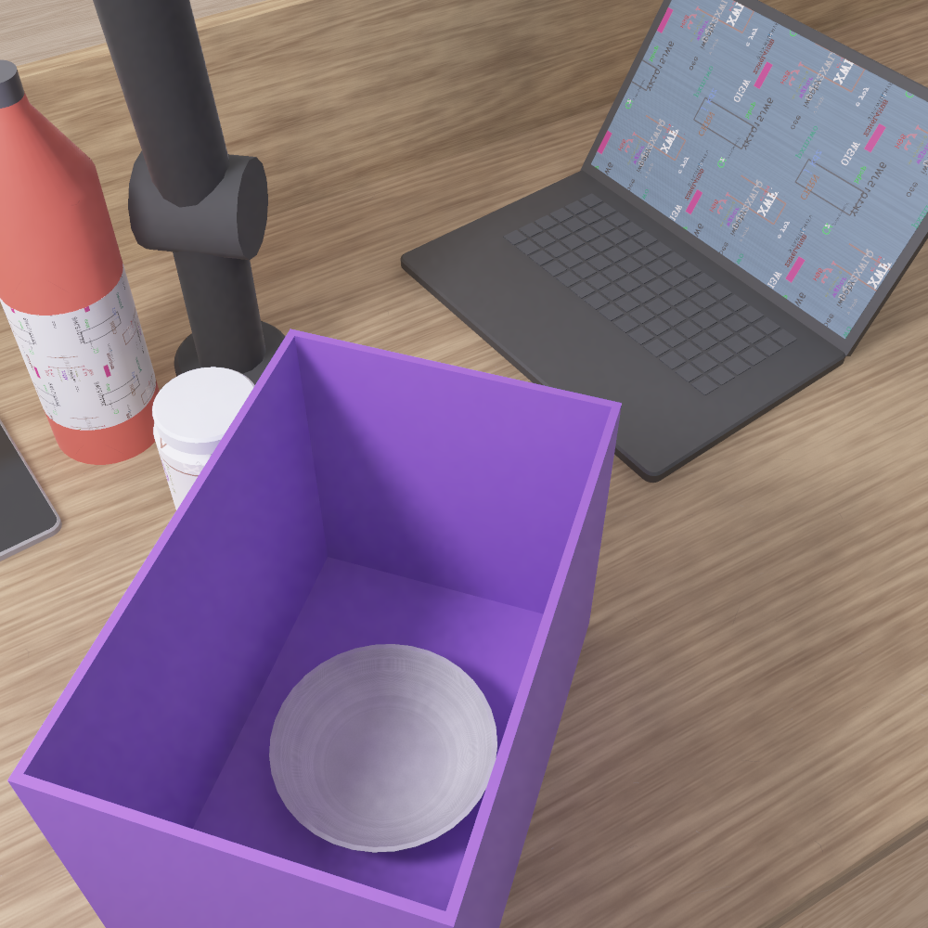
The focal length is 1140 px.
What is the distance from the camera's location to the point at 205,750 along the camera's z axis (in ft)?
2.253

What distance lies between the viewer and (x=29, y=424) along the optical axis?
3.033 feet

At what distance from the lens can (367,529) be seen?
0.791 m

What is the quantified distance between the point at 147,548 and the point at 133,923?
310 mm

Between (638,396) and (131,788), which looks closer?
(131,788)

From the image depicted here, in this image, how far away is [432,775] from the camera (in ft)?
2.347

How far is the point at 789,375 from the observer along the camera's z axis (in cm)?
94.5

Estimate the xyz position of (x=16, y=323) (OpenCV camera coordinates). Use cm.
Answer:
(-31.3, -9.8, 79.6)

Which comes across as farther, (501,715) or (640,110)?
(640,110)

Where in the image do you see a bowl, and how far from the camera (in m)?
(382, 748), 0.728 m

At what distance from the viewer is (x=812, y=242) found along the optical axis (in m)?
0.976

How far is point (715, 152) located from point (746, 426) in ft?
0.906

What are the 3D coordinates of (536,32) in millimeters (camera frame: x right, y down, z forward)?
(72, -427, 1125)

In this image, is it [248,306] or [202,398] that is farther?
[248,306]

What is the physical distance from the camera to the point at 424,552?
79.0 cm

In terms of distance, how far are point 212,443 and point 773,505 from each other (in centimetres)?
42.5

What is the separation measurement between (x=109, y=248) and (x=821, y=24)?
3.063ft

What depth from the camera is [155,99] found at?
0.711 m
